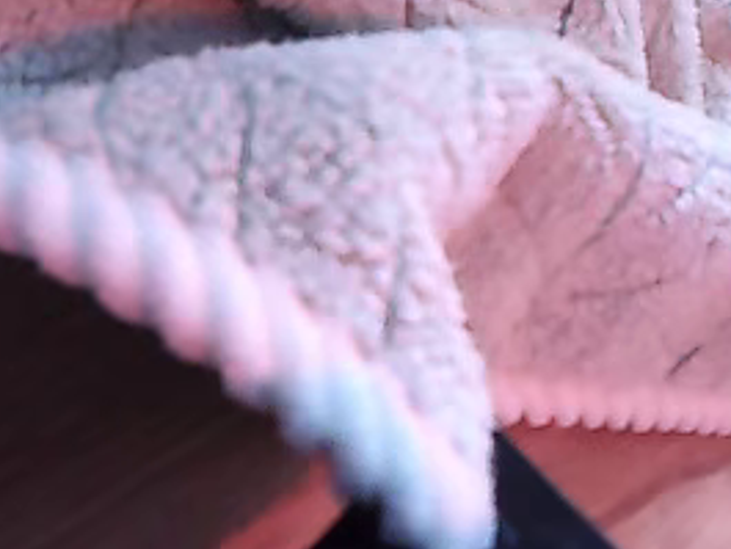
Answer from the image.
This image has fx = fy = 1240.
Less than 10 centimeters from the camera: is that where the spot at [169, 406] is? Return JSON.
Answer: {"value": false}
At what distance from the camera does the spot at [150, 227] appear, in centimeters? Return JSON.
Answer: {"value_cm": 11.8}
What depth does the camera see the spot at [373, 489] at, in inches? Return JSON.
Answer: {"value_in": 4.2}
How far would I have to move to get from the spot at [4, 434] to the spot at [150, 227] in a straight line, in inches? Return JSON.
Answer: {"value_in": 1.5}
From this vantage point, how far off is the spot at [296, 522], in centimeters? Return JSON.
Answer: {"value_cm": 16.7}
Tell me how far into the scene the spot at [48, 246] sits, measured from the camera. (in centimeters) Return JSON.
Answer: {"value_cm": 11.8}
